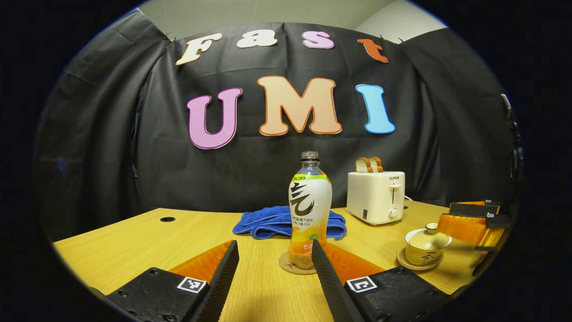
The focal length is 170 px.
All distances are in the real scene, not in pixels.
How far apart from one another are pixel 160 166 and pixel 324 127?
83.2cm

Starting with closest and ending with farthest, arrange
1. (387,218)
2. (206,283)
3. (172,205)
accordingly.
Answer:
(206,283)
(387,218)
(172,205)

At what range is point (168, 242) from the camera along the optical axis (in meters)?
0.288

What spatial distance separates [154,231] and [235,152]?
0.506 meters

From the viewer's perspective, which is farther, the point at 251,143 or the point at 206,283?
the point at 251,143

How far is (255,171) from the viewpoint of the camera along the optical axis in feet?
2.384

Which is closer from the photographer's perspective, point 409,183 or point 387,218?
point 387,218

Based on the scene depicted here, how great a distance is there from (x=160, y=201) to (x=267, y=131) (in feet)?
2.237

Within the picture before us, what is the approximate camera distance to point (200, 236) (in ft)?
1.181

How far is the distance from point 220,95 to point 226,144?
0.937ft

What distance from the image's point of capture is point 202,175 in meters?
0.718

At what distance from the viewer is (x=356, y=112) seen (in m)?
0.746

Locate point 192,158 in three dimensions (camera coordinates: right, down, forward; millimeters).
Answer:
(-453, -21, 714)

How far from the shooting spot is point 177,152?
694mm

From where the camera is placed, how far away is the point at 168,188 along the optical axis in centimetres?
66.4

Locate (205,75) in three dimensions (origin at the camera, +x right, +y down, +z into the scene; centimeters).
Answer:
(-43.0, -54.4, 71.7)

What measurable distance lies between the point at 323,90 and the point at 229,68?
1.681 ft

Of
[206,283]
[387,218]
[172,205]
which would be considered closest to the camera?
[206,283]

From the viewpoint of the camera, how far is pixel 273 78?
730 millimetres

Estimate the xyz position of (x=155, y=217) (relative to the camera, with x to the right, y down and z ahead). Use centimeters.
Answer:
(-48.8, 23.4, 44.1)

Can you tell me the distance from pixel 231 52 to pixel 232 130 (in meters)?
0.575

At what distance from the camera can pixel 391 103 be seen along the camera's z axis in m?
0.738

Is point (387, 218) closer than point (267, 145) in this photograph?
Yes
